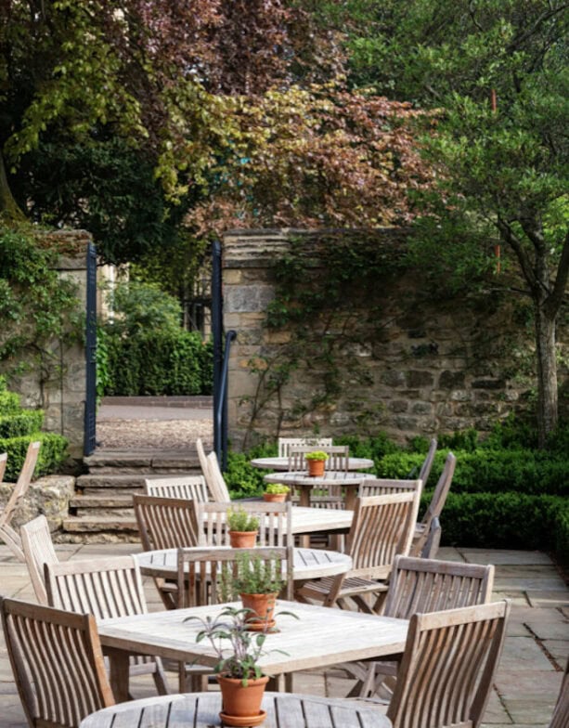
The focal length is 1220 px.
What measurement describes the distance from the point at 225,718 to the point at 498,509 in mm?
7263

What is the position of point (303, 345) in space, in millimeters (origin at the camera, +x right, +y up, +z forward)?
(189, 176, 11836)

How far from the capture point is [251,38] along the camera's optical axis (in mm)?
16828

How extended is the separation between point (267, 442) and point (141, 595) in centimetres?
722

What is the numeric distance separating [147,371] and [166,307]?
1.60m

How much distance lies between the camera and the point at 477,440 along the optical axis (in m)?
11.7

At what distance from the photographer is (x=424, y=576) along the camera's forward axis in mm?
4391

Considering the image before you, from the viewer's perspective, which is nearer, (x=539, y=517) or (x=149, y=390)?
(x=539, y=517)

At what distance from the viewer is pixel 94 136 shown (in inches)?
727

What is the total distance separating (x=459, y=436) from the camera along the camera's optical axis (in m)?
11.7

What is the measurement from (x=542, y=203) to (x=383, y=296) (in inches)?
84.3

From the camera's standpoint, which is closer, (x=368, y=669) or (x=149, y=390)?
(x=368, y=669)

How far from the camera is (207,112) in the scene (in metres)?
15.0

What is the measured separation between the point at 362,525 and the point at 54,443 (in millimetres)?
5990

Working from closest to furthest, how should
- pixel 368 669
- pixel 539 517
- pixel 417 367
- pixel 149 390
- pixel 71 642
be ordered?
1. pixel 71 642
2. pixel 368 669
3. pixel 539 517
4. pixel 417 367
5. pixel 149 390

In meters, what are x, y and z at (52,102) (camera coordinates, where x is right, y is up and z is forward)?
(-2.75, 3.09, 14.41)

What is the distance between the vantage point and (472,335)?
11.8 metres

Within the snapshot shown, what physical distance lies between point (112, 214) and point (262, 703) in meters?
15.6

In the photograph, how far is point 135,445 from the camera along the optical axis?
13.6 meters

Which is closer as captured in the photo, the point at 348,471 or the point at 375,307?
the point at 348,471

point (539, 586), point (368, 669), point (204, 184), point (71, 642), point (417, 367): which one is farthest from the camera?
point (204, 184)

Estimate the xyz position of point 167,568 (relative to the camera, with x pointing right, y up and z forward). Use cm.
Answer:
(-49, -86, 514)

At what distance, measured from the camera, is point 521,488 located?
10.5 metres
